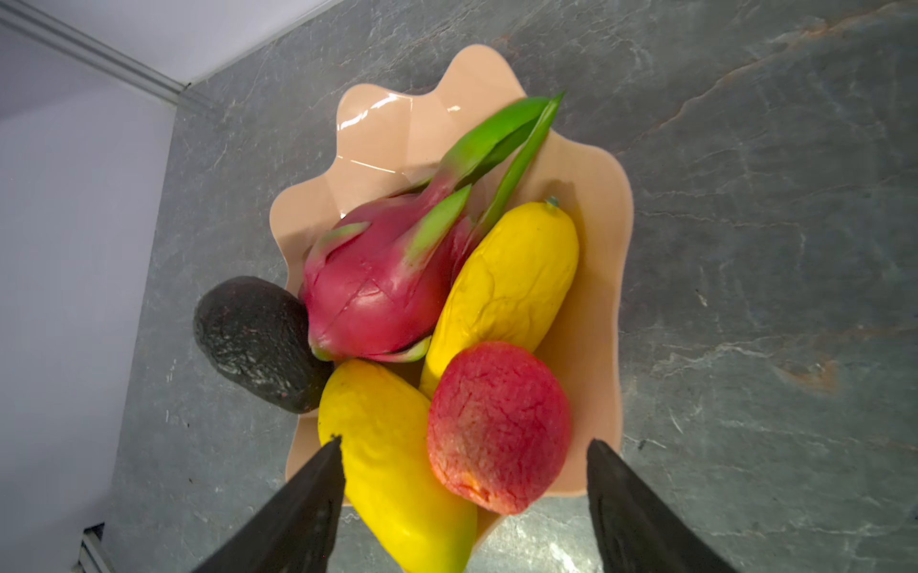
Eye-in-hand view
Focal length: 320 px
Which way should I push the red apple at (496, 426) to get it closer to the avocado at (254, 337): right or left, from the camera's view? left
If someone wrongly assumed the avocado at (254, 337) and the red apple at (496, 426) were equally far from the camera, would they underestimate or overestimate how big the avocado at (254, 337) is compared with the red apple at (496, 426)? underestimate
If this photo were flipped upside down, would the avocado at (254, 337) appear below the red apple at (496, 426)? yes
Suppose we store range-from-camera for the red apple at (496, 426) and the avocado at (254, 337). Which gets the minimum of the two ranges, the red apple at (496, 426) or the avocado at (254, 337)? the red apple
